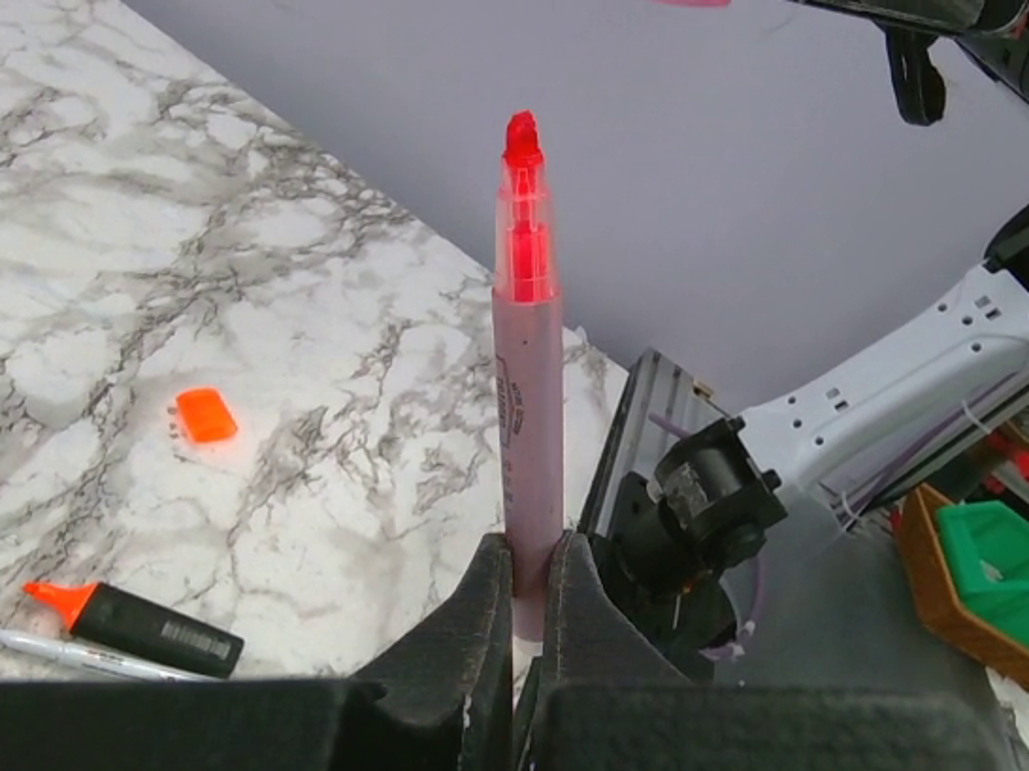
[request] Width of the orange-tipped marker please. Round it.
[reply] 3 cm
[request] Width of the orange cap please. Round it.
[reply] 3 cm
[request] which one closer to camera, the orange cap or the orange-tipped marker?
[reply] the orange-tipped marker
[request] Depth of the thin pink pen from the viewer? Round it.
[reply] 12 cm
